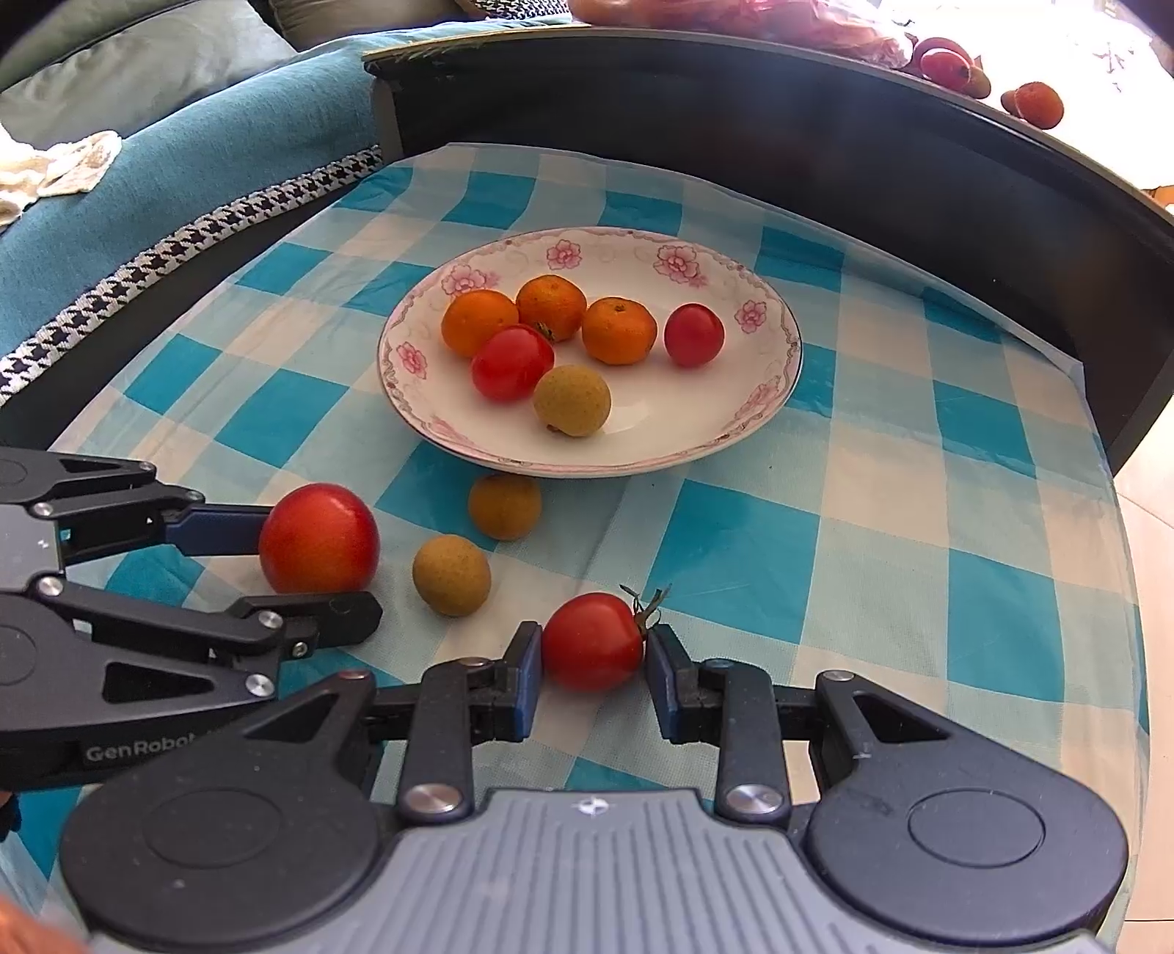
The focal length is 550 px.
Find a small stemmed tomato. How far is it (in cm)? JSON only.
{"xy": [588, 632], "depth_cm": 13.5}
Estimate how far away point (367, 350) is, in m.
0.268
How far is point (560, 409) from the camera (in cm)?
20.7
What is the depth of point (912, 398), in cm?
23.7
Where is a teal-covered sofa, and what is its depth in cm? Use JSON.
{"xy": [184, 162], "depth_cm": 25.1}
